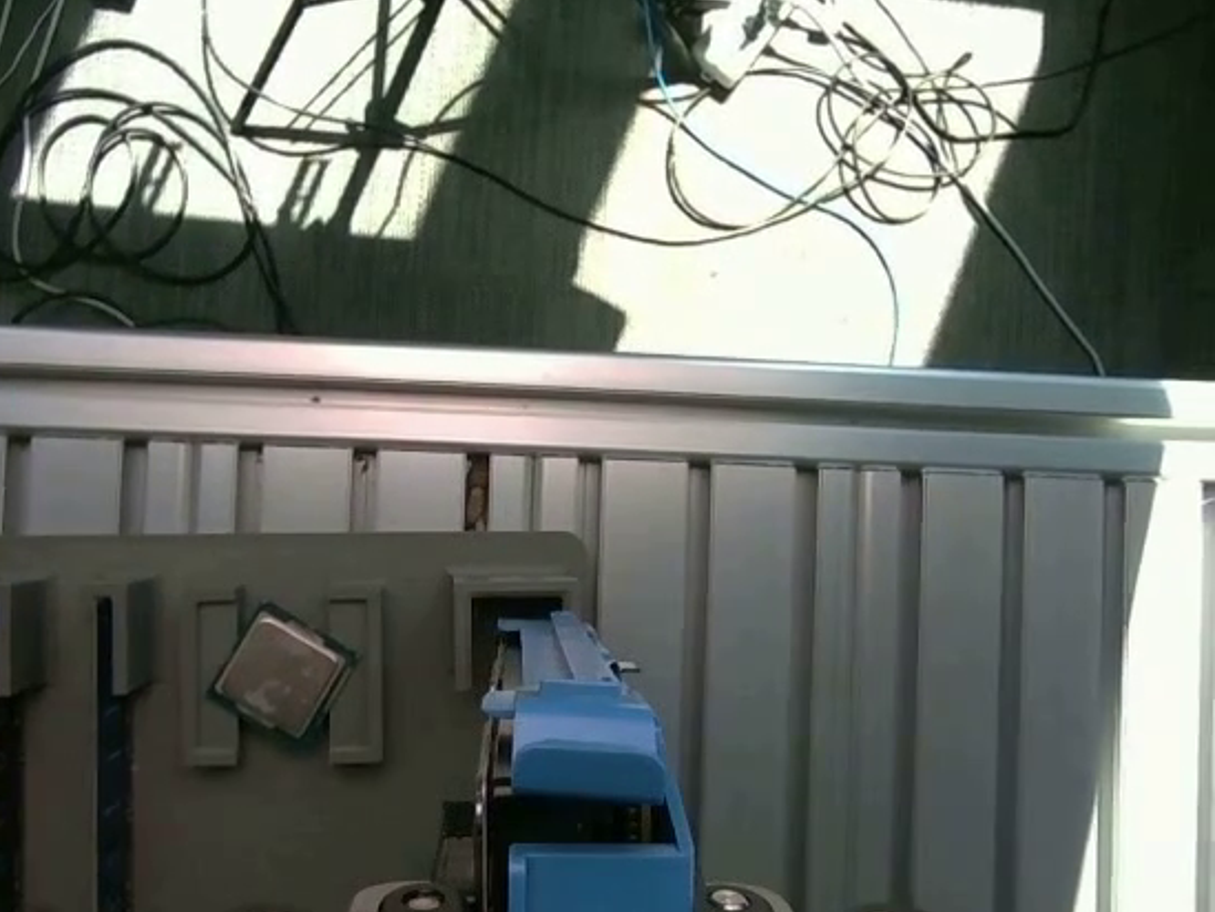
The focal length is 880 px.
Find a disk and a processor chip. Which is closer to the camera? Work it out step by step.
Disk: at (585, 844), depth ≈ 11.1 cm
Processor chip: at (282, 669), depth ≈ 28.6 cm
Depths: 11.1 < 28.6
Closer: disk
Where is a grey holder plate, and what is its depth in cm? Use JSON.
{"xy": [399, 565], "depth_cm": 30.0}
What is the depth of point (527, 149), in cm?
117.6
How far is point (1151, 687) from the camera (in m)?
0.33
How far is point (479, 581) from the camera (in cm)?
27.9
